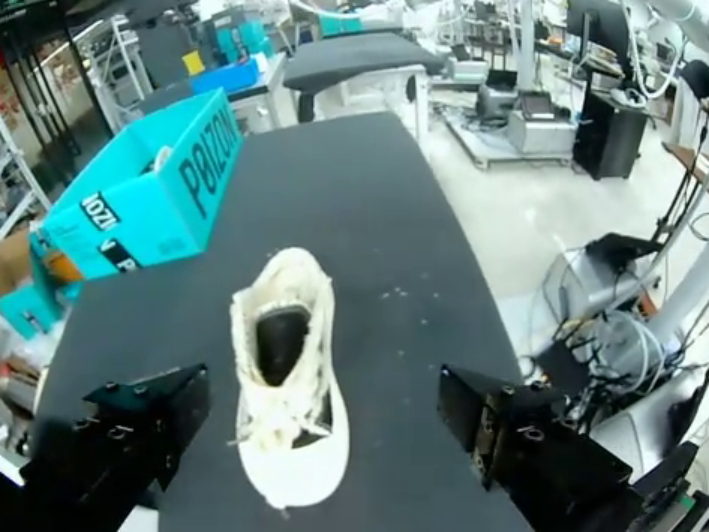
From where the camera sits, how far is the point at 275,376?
0.237 m

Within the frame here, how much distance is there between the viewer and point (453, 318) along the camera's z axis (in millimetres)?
334

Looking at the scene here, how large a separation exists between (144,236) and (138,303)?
10.5 cm

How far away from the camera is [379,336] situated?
1.086 feet

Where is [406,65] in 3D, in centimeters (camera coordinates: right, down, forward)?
(24.1, -83.7, 112.8)

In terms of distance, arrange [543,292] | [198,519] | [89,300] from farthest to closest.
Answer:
[543,292], [89,300], [198,519]

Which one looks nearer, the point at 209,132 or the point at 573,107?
the point at 209,132

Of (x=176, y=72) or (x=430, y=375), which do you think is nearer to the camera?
(x=430, y=375)

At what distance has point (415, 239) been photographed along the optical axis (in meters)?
0.419

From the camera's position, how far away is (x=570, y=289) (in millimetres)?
862

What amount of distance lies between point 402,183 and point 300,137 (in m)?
0.307

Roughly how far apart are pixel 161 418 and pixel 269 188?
52.9 centimetres

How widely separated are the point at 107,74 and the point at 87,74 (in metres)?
0.329

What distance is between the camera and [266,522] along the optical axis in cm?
20.8

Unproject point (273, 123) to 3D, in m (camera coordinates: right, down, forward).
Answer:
(-0.362, -0.659, 1.326)

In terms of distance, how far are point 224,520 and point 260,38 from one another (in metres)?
2.155

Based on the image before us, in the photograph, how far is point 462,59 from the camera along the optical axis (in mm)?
2570

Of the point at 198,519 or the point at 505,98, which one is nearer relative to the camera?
the point at 198,519

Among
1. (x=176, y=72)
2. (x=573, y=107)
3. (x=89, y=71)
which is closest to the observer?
(x=176, y=72)

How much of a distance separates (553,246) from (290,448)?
4.930 ft

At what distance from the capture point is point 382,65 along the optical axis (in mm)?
1128

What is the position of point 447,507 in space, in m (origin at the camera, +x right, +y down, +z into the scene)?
(0.086, 0.207, 0.206)

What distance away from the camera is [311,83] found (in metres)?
1.157
